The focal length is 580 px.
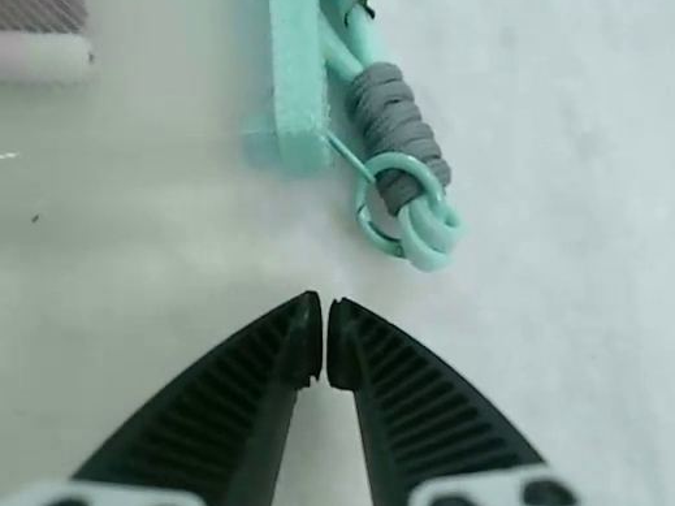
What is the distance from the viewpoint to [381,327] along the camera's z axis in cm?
12.0

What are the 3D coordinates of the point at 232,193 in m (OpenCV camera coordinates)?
(-0.026, -0.015, 0.149)

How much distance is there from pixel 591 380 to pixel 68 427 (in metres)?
0.126

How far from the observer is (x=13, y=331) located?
147 millimetres

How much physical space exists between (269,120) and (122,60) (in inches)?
1.62

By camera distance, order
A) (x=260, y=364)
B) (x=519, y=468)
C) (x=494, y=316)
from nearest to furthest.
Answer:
(x=519, y=468) < (x=260, y=364) < (x=494, y=316)

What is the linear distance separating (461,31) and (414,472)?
0.370ft

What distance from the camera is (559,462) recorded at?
13.8 cm

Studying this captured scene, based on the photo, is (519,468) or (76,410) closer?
(519,468)

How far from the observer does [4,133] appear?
6.02 inches

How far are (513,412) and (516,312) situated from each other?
0.078 feet

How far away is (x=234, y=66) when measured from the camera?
0.152 m

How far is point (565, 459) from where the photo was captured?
0.453 feet

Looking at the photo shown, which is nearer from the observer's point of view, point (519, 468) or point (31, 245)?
point (519, 468)

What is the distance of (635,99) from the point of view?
5.76 inches

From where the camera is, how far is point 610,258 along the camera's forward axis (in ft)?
0.467

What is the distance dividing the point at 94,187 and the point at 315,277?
60mm

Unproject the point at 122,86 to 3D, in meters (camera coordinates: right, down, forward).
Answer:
(-0.055, -0.043, 0.153)

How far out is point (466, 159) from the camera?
0.147m

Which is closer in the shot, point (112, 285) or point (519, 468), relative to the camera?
point (519, 468)

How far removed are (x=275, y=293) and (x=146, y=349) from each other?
0.110 feet

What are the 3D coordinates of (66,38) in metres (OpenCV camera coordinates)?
(-0.069, -0.055, 0.154)

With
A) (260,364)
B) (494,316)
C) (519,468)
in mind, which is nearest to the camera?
(519,468)
